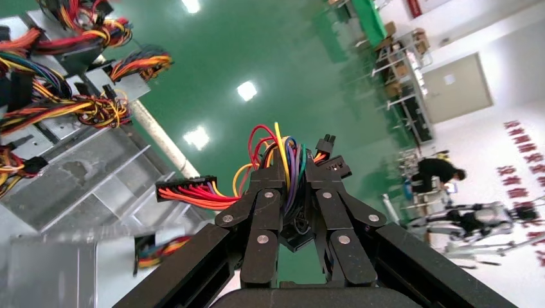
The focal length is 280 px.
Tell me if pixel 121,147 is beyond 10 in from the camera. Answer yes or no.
yes

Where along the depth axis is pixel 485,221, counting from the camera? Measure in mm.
4201 mm

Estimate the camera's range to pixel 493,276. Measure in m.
5.151 m

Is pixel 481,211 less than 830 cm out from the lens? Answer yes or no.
yes

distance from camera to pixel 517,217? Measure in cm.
429.4 cm

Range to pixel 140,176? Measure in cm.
62.5 cm

